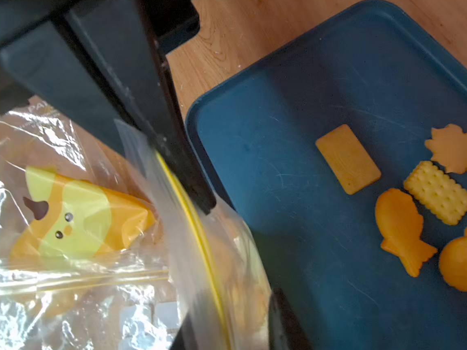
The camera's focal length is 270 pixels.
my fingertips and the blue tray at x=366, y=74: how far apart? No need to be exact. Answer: Around 27 centimetres.
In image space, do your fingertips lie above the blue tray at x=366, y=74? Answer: No.
